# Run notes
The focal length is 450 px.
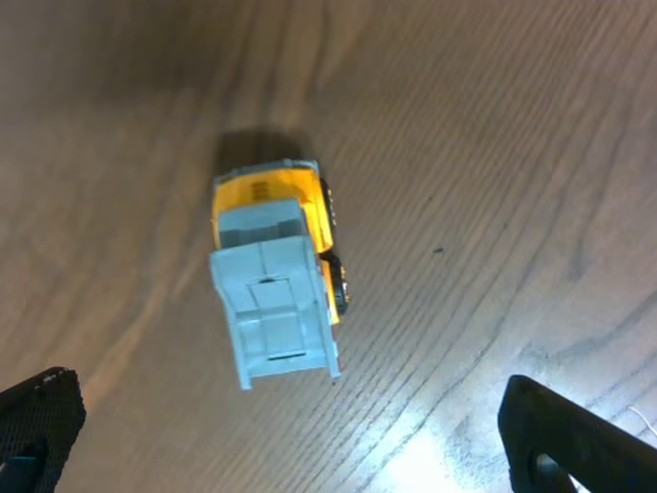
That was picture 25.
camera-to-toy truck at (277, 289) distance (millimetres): 189
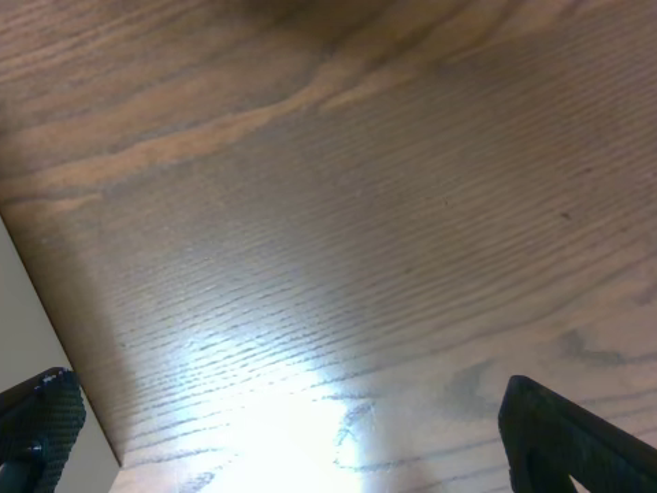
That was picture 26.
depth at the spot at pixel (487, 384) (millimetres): 293
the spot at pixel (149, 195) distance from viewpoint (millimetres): 252
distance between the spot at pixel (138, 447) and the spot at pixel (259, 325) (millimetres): 115
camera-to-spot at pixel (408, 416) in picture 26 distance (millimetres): 291
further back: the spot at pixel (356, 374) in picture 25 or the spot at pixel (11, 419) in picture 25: spot at pixel (356, 374) in picture 25
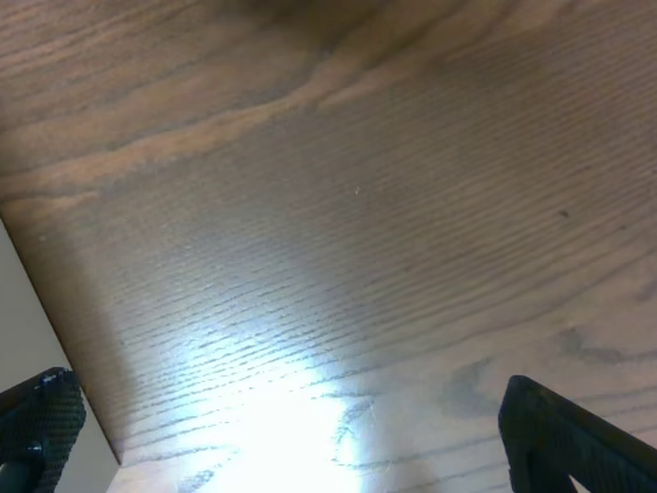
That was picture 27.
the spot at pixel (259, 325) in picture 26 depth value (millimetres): 271
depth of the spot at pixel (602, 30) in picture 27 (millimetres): 264
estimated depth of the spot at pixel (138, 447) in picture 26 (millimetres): 277
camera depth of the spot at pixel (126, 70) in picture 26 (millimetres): 239
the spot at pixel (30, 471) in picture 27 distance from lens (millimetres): 77
